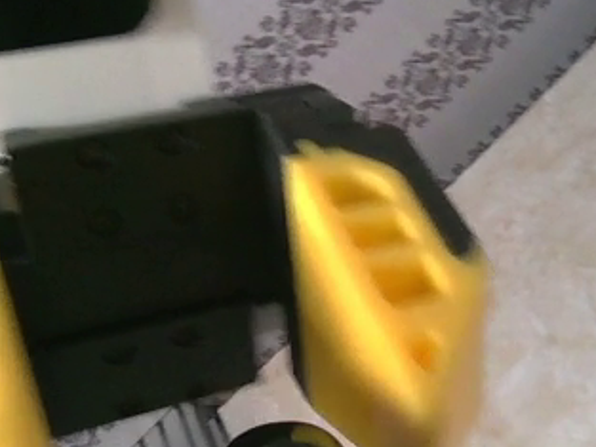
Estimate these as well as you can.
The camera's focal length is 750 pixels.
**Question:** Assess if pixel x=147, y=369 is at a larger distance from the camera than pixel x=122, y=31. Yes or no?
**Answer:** Yes

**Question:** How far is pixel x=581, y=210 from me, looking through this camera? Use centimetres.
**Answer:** 63.0cm

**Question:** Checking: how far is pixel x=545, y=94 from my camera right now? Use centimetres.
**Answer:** 77.4cm

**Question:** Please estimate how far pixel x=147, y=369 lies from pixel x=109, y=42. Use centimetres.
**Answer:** 6.9cm

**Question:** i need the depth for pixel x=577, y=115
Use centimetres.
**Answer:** 71.9cm

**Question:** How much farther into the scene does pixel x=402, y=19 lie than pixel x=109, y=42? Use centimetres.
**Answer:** 62.3cm

